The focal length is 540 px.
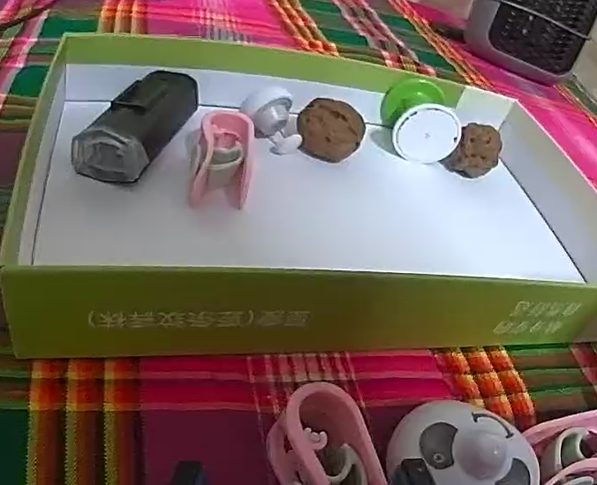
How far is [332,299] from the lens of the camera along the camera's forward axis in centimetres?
14.5

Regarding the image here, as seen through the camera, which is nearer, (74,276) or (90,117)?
(74,276)

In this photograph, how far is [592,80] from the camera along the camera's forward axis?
638 mm

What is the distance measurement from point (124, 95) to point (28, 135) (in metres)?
0.061

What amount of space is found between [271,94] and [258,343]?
0.121 meters

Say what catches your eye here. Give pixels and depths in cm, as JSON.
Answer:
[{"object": "green tray", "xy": [300, 329], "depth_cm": 15.1}]

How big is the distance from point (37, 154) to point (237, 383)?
0.099m

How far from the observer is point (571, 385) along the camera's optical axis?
182mm

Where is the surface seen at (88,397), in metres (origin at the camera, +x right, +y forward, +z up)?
(-0.056, 0.132, -0.039)

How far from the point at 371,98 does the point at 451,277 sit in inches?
5.73

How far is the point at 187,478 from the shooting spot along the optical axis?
0.326ft

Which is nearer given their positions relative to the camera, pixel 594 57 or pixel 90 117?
pixel 90 117

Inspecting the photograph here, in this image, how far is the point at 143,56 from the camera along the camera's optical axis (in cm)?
22.7

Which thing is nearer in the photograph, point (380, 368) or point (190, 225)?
point (380, 368)

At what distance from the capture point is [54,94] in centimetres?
19.6

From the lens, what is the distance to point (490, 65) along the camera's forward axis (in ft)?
1.497

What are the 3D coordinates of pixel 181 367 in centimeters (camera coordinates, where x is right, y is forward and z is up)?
(-3.3, 14.6, -3.4)

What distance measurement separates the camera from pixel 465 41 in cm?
46.3
